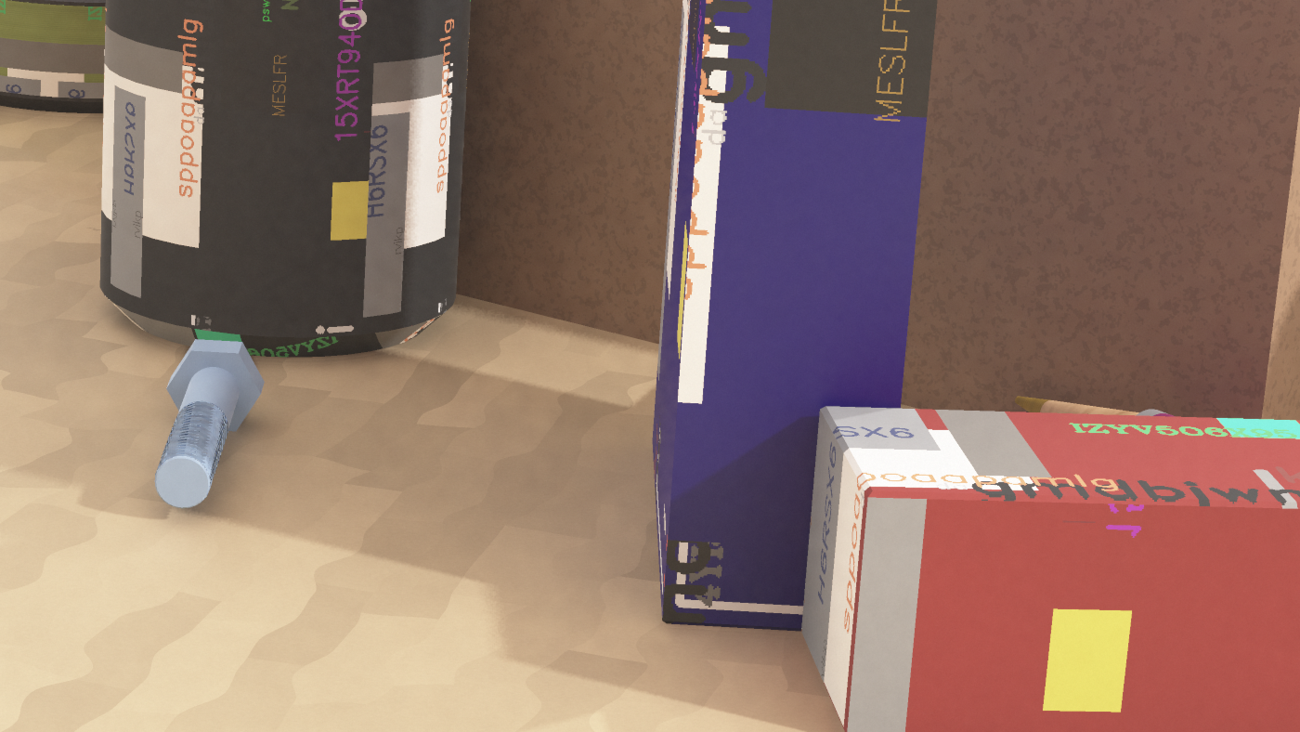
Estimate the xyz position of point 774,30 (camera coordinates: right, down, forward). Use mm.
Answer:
(20, -53, 521)

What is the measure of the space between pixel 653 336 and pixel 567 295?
23 millimetres

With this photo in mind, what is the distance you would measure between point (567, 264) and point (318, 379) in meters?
0.07

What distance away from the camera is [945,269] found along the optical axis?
669 millimetres

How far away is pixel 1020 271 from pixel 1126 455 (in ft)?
0.47

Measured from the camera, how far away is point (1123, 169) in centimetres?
64.3

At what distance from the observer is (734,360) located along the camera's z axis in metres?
0.54

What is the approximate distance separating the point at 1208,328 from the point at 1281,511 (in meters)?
0.14

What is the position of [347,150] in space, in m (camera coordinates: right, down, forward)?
(-0.061, -0.044, 0.670)

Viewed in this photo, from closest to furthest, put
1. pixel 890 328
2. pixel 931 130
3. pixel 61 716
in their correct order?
pixel 61 716 < pixel 890 328 < pixel 931 130

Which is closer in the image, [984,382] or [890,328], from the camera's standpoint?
[890,328]

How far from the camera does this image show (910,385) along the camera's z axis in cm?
68.0

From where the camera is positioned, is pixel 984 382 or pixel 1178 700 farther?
pixel 984 382

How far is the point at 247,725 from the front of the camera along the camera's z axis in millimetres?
497

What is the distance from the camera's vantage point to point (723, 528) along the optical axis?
544mm

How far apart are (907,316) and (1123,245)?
0.12 metres

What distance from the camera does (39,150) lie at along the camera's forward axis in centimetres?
85.0

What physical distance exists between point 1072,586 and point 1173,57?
16.2cm

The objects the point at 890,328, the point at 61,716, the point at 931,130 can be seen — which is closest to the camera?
the point at 61,716

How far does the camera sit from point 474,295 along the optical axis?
73.9 cm

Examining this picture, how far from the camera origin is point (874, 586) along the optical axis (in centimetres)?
50.0

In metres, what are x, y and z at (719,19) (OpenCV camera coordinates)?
(0.011, -0.055, 0.521)
